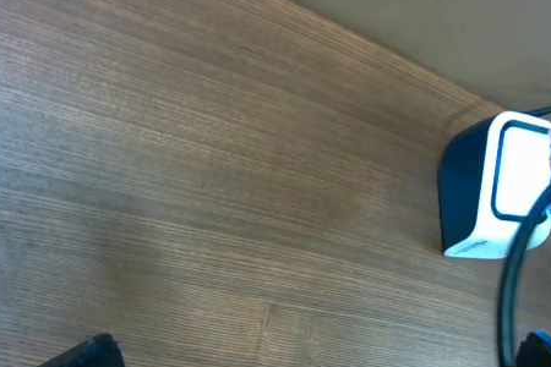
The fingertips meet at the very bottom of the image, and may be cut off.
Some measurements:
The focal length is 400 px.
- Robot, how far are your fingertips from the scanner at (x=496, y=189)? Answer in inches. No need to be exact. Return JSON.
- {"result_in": 11}
